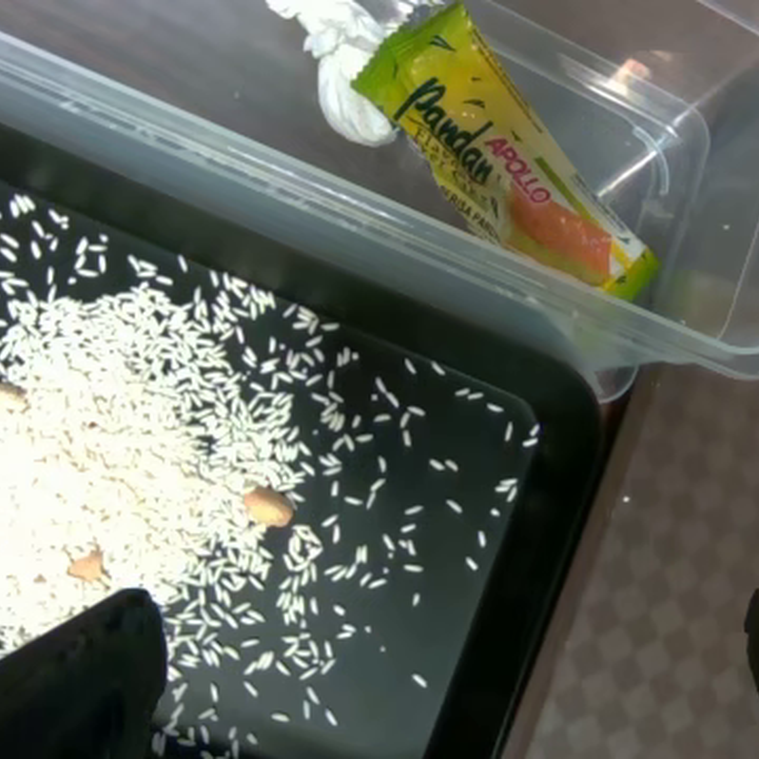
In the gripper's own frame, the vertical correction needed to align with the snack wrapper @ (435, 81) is 0.06 m up.
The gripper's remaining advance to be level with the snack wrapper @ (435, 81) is 0.18 m.
